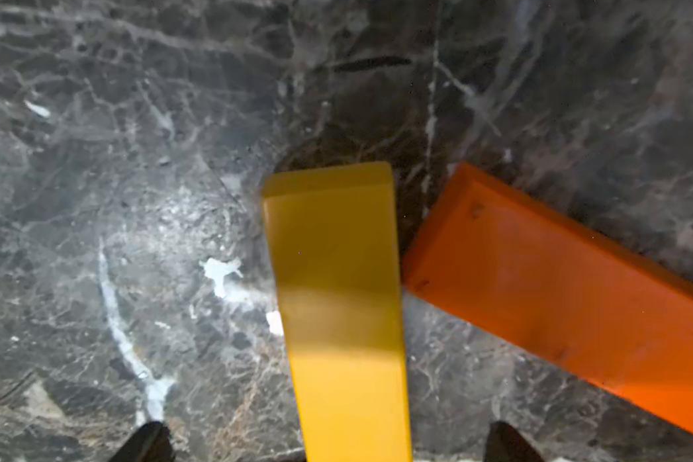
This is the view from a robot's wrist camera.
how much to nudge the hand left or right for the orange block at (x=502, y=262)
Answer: 3.9 cm to the right.
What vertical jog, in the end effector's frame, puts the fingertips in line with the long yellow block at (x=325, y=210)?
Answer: 4.1 cm up.
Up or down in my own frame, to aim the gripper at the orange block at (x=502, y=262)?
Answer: Up.
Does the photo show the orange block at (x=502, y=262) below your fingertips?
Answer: No.
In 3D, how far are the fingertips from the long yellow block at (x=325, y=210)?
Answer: 4.5 cm.
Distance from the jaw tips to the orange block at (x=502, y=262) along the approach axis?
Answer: 1.9 cm.
